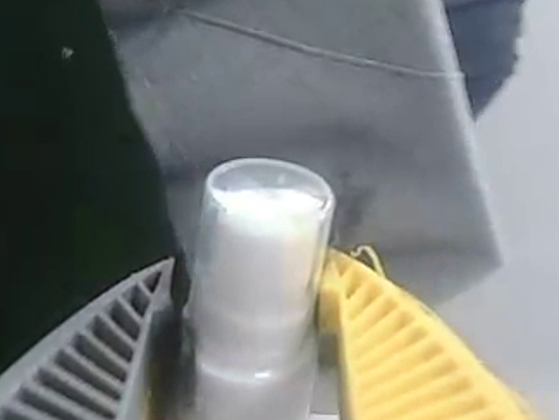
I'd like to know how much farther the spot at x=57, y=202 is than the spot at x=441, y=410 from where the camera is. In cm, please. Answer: 30 cm
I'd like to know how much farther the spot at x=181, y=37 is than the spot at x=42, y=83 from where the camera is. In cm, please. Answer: 21 cm
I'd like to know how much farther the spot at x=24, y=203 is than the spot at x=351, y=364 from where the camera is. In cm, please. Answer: 26 cm
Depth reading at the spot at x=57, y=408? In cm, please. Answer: 9 cm
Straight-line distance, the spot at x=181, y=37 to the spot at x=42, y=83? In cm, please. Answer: 22 cm
